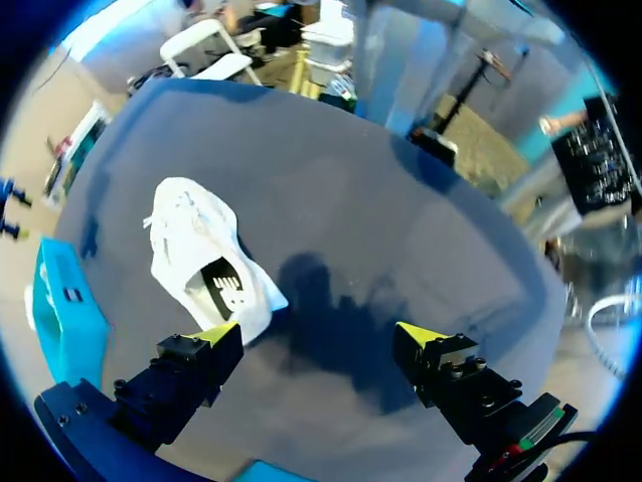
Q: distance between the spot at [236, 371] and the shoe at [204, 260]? 180 mm
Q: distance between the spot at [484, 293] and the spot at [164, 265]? 487 mm
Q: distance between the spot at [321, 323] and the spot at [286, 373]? 92 mm
